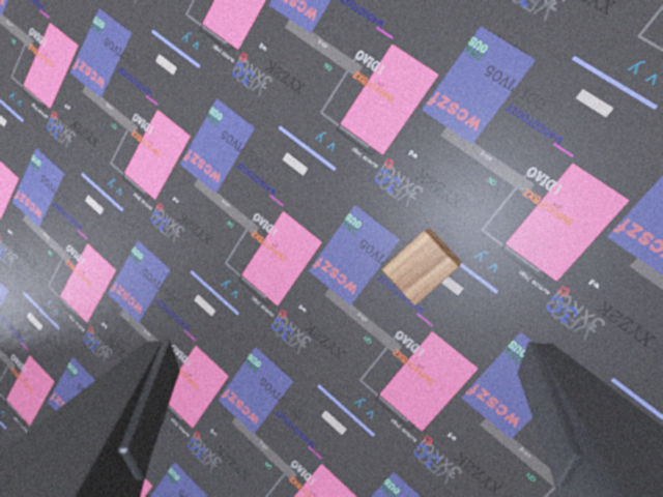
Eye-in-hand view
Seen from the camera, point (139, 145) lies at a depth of 52.7 cm.
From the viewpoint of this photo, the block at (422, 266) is 39.4 cm away.
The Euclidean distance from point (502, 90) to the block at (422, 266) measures 16.3 cm.
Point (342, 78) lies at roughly 44.1 cm from the camera.
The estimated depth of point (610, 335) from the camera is 38.5 cm.
